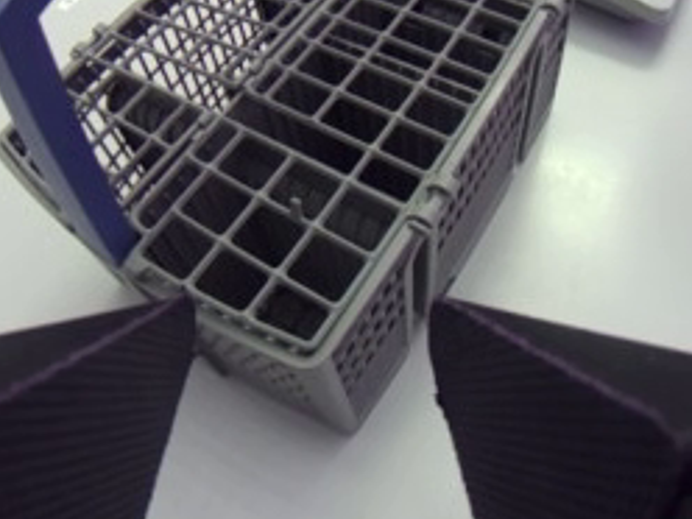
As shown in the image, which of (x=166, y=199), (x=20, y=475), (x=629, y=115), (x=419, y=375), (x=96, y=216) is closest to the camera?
(x=20, y=475)

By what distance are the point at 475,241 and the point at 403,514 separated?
0.408 feet

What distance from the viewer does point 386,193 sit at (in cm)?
18.9

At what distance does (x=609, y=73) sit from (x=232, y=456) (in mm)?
289

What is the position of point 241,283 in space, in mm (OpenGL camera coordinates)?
(-30, -7, -180)

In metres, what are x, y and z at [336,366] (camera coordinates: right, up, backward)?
(-0.003, -0.030, -0.176)

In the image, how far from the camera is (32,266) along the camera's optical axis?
0.319 metres

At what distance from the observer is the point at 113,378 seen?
75 millimetres

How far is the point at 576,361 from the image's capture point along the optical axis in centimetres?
6.6

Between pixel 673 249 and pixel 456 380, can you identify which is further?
pixel 673 249

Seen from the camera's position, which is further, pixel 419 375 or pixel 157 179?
pixel 419 375

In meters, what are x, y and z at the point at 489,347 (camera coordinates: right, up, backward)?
(0.020, -0.013, -0.086)

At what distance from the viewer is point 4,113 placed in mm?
377

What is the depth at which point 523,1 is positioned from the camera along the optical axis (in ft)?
0.688

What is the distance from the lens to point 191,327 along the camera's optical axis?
0.351 ft

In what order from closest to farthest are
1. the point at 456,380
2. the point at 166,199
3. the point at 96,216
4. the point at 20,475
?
1. the point at 20,475
2. the point at 456,380
3. the point at 96,216
4. the point at 166,199

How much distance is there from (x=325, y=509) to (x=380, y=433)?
0.132 ft

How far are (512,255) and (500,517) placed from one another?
0.222 metres

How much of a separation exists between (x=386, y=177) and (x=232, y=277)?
54 millimetres

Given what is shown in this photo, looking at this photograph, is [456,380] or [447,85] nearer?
[456,380]

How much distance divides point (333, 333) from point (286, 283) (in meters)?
0.018

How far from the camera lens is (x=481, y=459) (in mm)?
91

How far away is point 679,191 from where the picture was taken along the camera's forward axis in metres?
0.299
